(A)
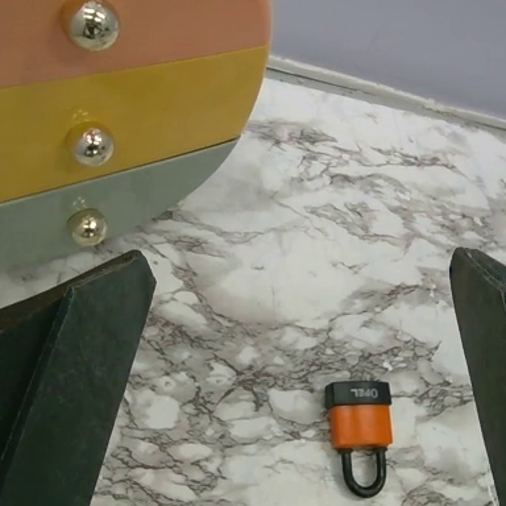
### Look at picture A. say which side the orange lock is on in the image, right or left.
Right.

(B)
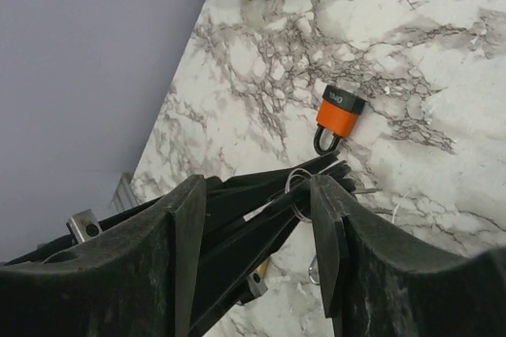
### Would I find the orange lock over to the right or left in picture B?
Right.

